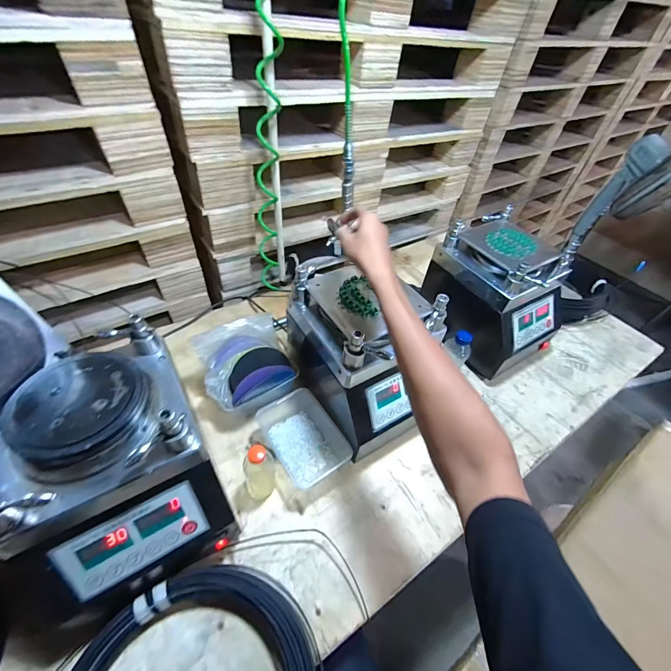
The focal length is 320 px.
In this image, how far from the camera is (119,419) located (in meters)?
0.40

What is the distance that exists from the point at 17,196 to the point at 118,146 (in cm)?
21.0

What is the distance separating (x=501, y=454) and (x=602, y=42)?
1744 millimetres

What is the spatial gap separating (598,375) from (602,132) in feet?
5.07

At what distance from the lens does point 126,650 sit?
1.455 feet

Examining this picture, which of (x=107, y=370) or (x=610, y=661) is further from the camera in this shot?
(x=107, y=370)

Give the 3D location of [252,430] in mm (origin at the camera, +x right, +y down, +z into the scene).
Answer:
(-177, 204, 691)

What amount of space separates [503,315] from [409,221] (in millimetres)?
817

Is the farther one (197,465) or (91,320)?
(91,320)

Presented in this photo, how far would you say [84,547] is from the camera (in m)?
0.38

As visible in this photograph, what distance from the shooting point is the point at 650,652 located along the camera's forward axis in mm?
619

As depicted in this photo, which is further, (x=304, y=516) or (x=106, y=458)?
(x=304, y=516)

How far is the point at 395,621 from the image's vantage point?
2.852 feet

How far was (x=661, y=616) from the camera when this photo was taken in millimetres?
647

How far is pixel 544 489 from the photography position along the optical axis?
4.491ft

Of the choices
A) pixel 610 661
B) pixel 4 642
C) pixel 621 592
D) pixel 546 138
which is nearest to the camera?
pixel 610 661

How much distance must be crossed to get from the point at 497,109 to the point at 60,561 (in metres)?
1.59

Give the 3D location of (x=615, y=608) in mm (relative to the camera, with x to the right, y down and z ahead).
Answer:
(581, 567, 671)

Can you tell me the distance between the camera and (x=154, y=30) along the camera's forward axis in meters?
0.63

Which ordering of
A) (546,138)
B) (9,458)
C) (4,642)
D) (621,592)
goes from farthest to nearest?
1. (546,138)
2. (621,592)
3. (4,642)
4. (9,458)

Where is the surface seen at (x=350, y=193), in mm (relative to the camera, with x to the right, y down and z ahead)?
(29, -276, 629)

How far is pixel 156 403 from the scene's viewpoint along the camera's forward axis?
433 millimetres

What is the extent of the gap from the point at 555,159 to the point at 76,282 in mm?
2188
